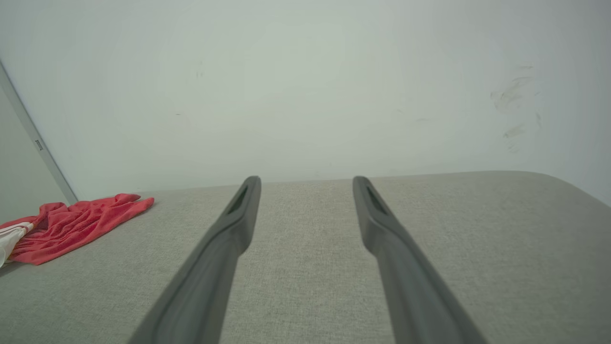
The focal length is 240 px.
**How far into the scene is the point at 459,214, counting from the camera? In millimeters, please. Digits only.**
325

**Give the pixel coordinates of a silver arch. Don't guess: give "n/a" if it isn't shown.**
n/a

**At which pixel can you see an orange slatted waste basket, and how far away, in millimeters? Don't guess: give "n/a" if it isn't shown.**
n/a

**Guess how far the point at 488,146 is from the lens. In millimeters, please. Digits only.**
561

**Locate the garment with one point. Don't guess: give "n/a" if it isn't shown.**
71,225

